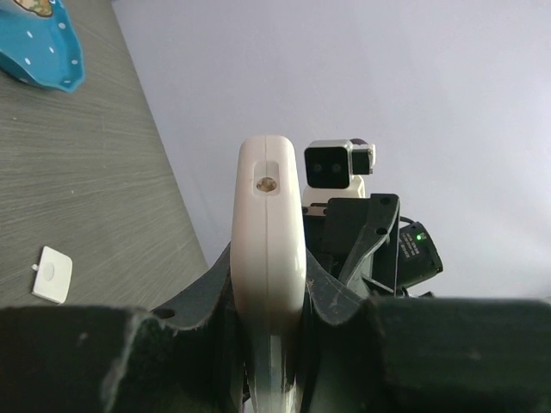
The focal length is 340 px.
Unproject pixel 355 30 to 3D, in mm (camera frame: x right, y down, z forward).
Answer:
(174, -394, 742)

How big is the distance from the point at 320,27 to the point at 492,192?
547 mm

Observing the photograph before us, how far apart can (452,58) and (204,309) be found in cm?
86.4

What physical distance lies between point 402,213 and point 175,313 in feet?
2.587

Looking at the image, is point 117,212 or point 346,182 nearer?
point 346,182

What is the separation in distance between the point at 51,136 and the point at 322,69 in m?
0.567

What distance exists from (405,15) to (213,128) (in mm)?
495

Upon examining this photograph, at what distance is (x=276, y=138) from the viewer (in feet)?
0.324

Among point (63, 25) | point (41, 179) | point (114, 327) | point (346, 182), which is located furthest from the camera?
point (63, 25)

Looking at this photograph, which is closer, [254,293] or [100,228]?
[254,293]

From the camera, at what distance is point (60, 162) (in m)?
0.378

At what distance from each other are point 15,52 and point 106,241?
0.223 m

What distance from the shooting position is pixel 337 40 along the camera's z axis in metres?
0.745

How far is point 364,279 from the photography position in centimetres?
21.6

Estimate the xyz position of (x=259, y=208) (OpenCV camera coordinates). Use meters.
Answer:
(-0.004, 0.000, 0.079)

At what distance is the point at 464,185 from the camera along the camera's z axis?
78.4 cm

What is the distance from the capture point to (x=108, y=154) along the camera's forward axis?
0.491 meters

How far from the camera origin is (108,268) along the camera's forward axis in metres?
0.403

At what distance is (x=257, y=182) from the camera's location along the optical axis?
86 mm

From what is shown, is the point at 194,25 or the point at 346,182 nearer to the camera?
the point at 346,182

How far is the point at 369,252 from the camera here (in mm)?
220

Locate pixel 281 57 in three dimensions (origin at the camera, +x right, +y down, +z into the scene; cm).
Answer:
(1.1, -33.7, 75.1)

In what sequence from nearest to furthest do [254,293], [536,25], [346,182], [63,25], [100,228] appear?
[254,293], [346,182], [100,228], [63,25], [536,25]
